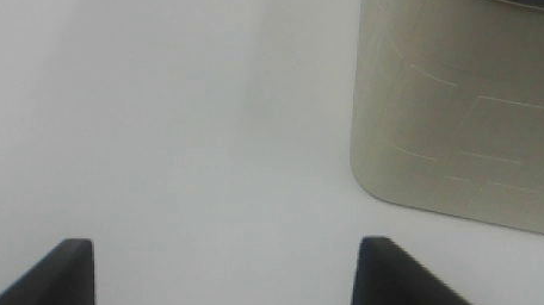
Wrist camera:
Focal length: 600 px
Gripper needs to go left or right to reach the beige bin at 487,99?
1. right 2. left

1

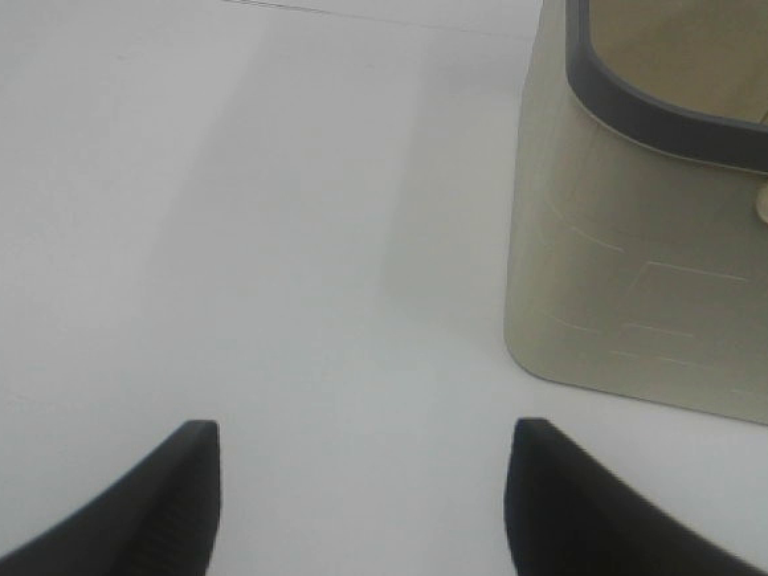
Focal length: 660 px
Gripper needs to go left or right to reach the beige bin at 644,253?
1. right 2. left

1

